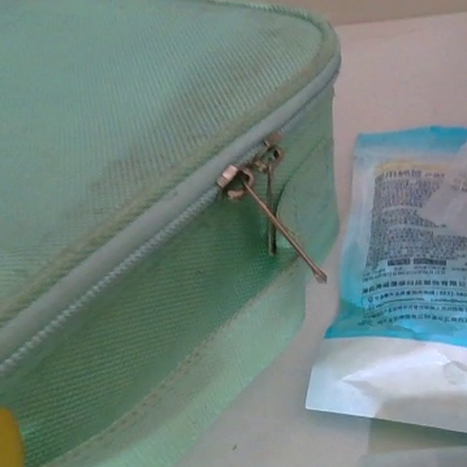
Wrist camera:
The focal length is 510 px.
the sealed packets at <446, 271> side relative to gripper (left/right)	right
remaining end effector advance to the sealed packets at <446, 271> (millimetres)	96
